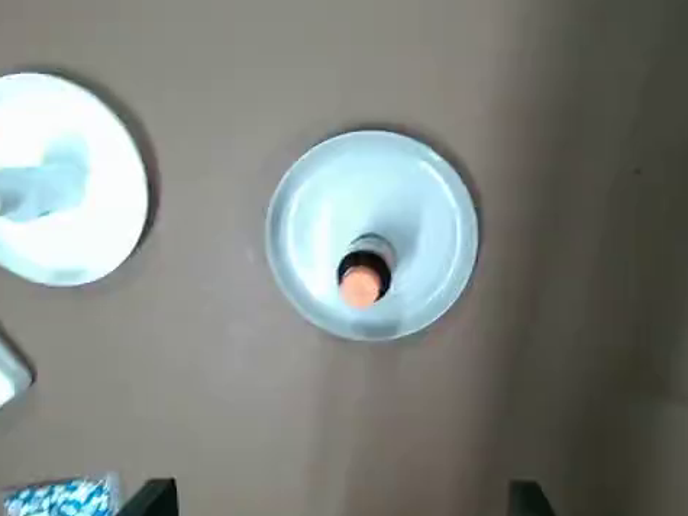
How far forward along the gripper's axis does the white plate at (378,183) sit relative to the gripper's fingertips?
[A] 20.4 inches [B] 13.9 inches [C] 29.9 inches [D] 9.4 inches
[B]
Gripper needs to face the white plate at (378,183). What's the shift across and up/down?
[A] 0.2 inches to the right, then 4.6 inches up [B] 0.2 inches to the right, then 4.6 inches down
[A]
